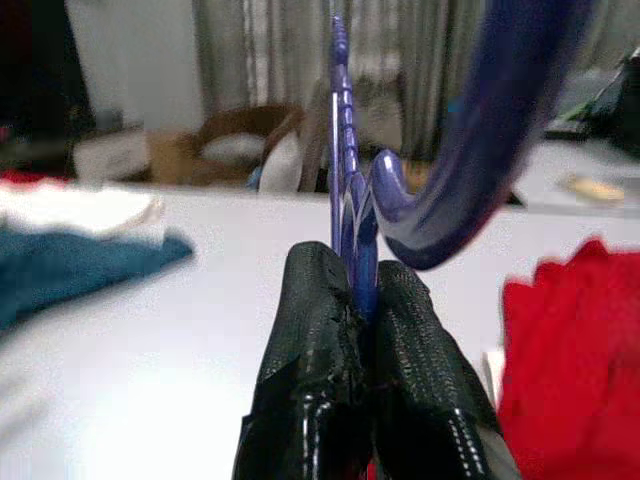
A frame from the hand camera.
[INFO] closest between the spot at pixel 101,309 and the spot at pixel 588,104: the spot at pixel 101,309
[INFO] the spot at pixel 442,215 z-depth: 6 cm
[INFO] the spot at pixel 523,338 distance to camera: 33 cm
